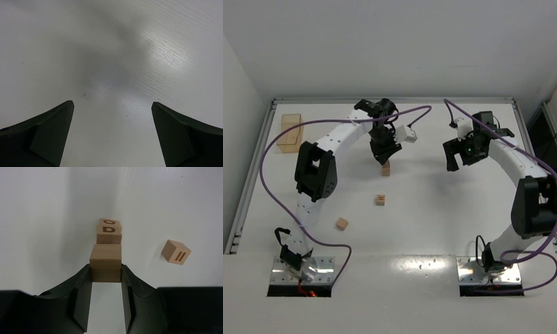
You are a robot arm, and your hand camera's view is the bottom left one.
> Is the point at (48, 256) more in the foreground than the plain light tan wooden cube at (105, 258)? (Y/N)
N
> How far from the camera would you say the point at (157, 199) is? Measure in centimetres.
Approximately 20.1 cm
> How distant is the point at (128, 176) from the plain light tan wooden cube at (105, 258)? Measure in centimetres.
Approximately 12.2 cm
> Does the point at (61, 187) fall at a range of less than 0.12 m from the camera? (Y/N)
N
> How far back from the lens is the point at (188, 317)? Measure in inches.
Approximately 1.2 in
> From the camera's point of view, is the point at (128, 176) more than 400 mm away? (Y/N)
N
